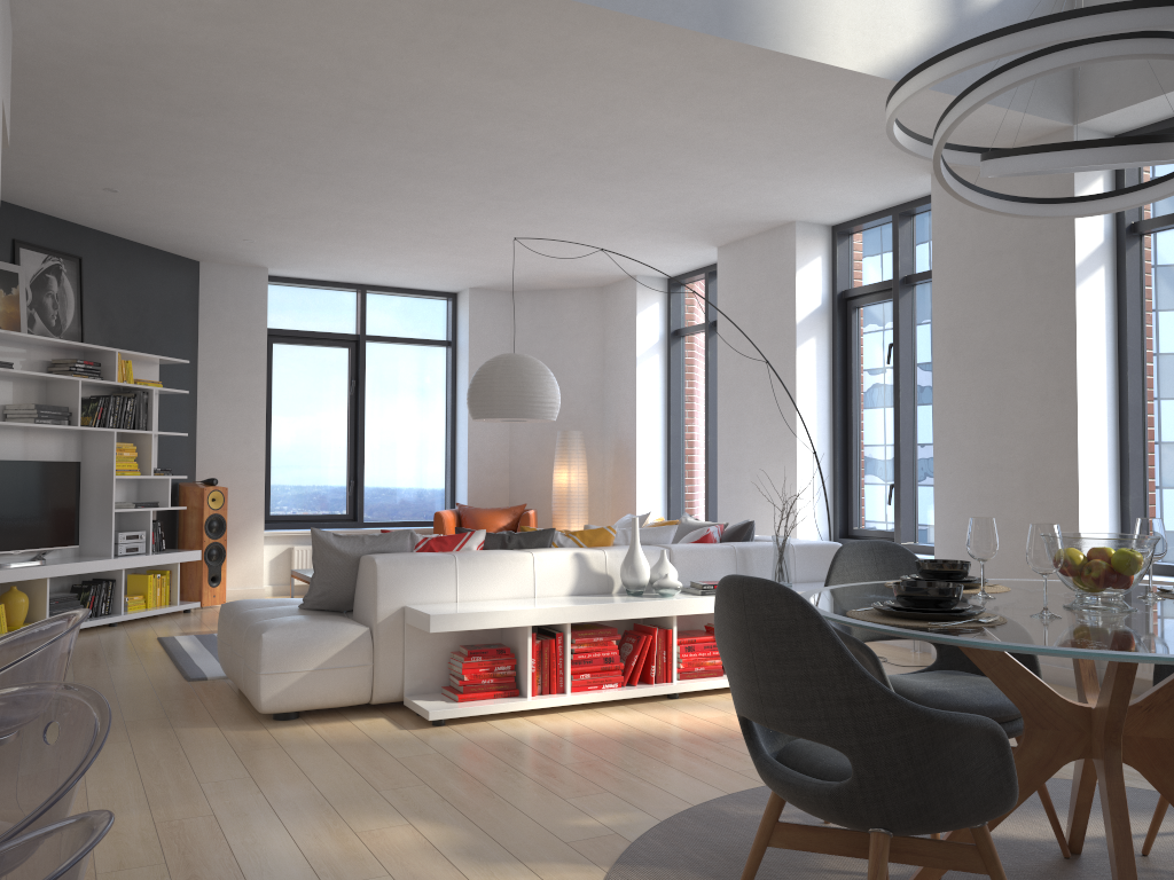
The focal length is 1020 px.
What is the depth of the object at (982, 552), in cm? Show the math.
Opposite edges: (982, 517), (982, 599)
Physical size ≈ 22.5 cm
Size in pixels = 599 - 517 = 82 px
Distance = focal length * physical size / size in pixels = 1020 * 22.5 / 82 = 279.9 cm
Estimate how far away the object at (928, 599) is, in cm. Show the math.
Opposite edges: (876, 601), (982, 611)
Physical size ≈ 25.2 cm
Size in pixels = sqrt((982 - 876)^2 + (611 - 601)^2) = 106 px
Distance = focal length * physical size / size in pixels = 1020 * 25.2 / 106 = 242.5 cm
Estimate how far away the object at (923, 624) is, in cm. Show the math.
Opposite edges: (847, 615), (1004, 623)
Physical size ≈ 36.9 cm
Size in pixels = sqrt((1004 - 847)^2 + (623 - 615)^2) = 157 px
Distance = focal length * physical size / size in pixels = 1020 * 36.9 / 157 = 239.7 cm
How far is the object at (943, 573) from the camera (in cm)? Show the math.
Opposite edges: (915, 567), (979, 579)
Physical size ≈ 19.6 cm
Size in pixels = sqrt((979 - 915)^2 + (579 - 567)^2) = 65 px
Distance = focal length * physical size / size in pixels = 1020 * 19.6 / 65 = 307.6 cm
